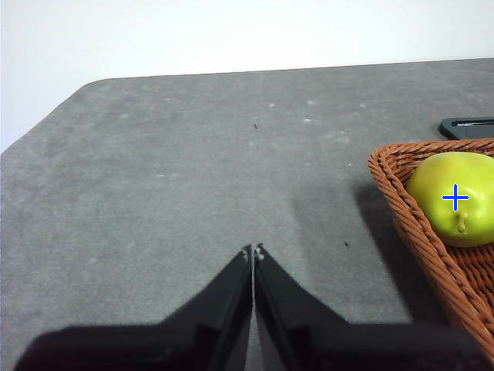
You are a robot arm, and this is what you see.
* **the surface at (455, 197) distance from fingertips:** 16.9 cm
